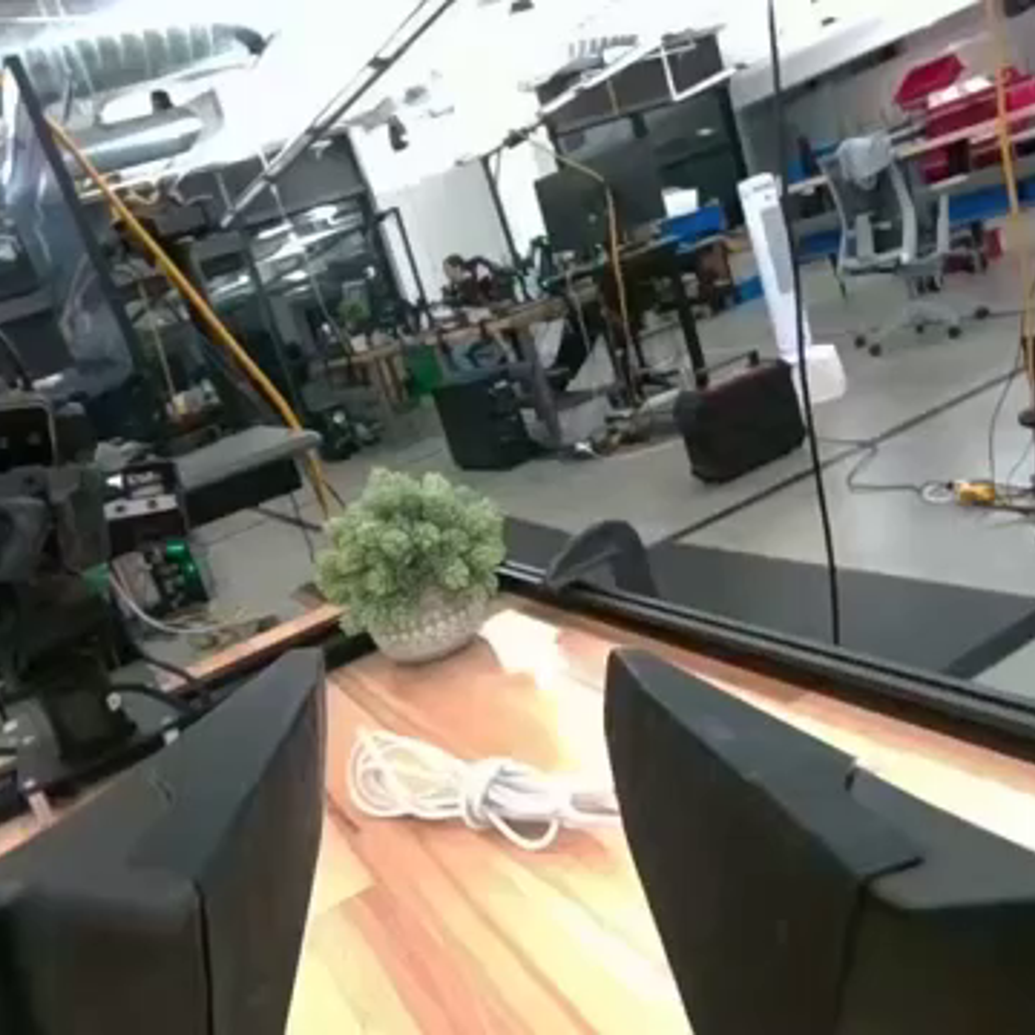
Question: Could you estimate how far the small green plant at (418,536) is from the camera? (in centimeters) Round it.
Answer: The depth is 68 cm.

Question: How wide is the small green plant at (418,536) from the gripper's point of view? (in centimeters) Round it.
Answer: It measures about 13 cm.

